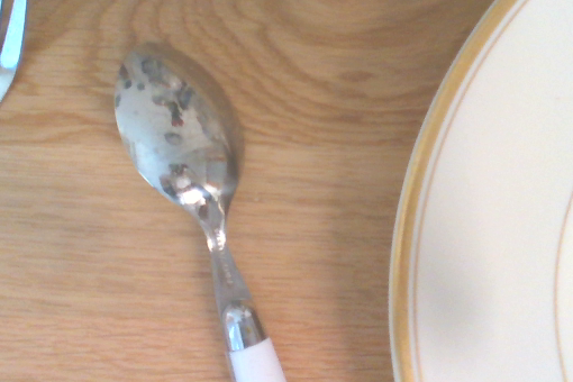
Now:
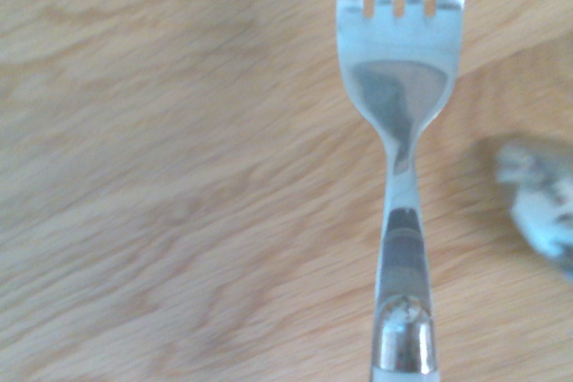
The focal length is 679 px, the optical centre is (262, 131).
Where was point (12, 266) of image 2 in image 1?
out of view
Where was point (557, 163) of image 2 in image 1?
[163, 70]
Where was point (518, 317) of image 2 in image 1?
[108, 191]
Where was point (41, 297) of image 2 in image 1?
out of view
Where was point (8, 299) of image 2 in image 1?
out of view
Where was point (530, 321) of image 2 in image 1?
[116, 198]
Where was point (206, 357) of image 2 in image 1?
out of view
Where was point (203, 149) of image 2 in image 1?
out of view
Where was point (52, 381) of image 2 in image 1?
out of view
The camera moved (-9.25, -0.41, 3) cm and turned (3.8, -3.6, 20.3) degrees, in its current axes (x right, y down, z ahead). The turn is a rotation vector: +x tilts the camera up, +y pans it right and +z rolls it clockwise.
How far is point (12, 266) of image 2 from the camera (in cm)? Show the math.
In image 1: out of view, so can't triangulate
Depth: about 20.2 cm
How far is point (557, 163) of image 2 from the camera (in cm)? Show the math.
In image 1: (163, 70)
Lens distortion: small
Corrected for the turn = (163, 70) rotated by (-3.8, 3.6, -20.3) degrees = (199, 145)
Shift in x = 199 - 557 = -358 px
Pixels from centre = 199 - 262 = -63 px
Depth = (focal length * move right - pixels from centre * move ahead) / shift = (679 * (-9.25) - (-63) * 3) / (-358) = (-6280.75 - (-189)) / (-358) = -6091.75 / (-358) = 17.0 cm
